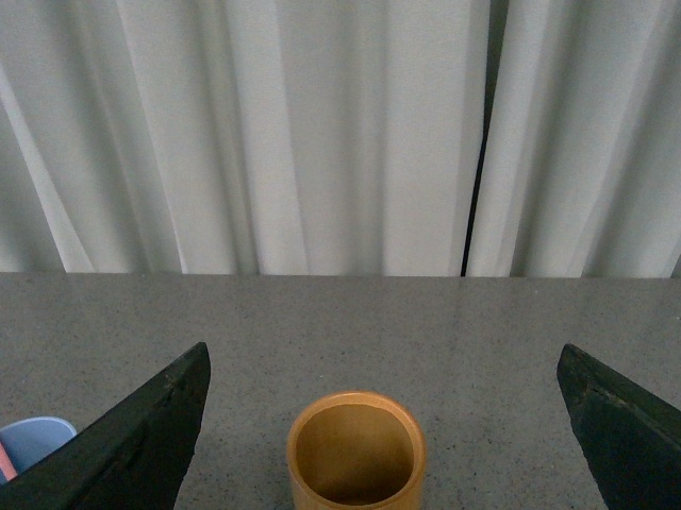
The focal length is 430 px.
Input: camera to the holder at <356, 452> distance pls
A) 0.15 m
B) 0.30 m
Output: B) 0.30 m
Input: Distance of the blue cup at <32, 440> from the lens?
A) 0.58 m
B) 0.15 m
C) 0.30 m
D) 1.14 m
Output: C) 0.30 m
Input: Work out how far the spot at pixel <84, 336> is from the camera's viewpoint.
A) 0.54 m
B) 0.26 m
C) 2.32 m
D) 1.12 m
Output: A) 0.54 m
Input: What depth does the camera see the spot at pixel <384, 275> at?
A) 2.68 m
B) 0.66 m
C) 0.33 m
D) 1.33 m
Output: B) 0.66 m
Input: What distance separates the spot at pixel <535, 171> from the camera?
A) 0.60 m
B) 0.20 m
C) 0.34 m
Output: A) 0.60 m
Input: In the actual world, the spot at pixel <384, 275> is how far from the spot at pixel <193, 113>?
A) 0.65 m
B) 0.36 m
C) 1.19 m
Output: B) 0.36 m
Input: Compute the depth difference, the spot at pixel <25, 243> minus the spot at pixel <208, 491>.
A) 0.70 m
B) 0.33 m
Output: B) 0.33 m
